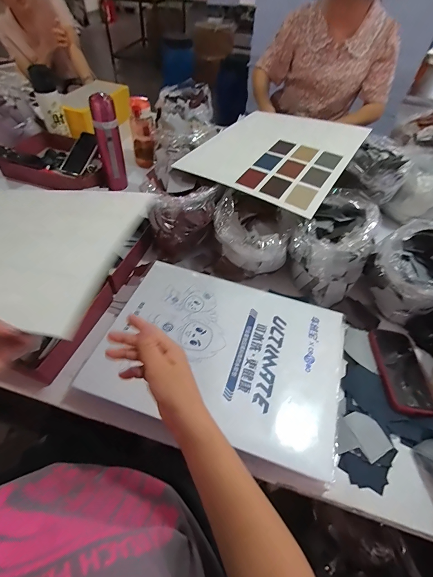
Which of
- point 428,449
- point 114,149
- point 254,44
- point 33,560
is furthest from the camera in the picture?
point 254,44

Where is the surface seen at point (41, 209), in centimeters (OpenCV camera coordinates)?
(-30.9, -14.0, 53.4)

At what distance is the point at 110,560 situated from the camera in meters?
0.213

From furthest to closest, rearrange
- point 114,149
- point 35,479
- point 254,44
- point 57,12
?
1. point 254,44
2. point 57,12
3. point 114,149
4. point 35,479

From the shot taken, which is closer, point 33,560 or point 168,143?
point 33,560

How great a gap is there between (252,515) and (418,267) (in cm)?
55.2

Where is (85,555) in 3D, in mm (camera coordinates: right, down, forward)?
(-92, 188, 212)

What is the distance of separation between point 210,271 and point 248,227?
137mm

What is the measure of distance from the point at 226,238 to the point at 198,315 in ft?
0.579

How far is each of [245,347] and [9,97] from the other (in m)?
1.032

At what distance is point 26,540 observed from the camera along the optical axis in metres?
0.228

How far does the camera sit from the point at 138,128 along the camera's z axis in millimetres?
949

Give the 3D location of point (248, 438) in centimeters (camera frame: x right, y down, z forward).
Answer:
(4.7, 22.0, 44.0)

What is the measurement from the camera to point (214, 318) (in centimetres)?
58.5

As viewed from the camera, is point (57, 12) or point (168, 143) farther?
point (57, 12)

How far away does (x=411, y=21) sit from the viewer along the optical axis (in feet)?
5.133

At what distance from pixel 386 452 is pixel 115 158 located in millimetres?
915

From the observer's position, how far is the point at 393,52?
108.5 centimetres

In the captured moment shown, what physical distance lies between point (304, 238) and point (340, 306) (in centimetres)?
18.2

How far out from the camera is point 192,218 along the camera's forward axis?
0.672m

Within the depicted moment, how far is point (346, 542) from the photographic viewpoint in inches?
30.44

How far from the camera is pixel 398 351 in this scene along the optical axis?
0.697 metres

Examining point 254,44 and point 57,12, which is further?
point 254,44
